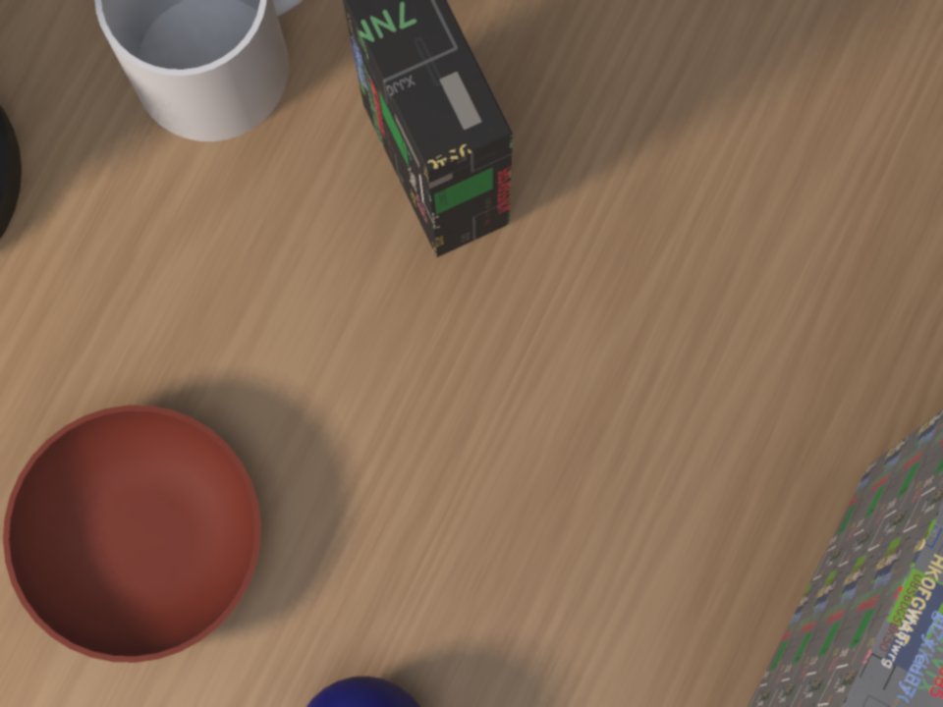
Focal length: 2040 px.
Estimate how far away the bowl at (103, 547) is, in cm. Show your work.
Physical span ≈ 12.5 cm
Opposite edges: (15, 592), (248, 475)
Span in pixels = √((248 - 15)² + (592 - 475)²) = 261 px
Distance = focal length × physical span / span in pixels = 2040 × 12.5 / 261 = 97.7 cm
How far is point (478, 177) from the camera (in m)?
0.95
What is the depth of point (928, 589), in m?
0.73
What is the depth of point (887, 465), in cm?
95.4
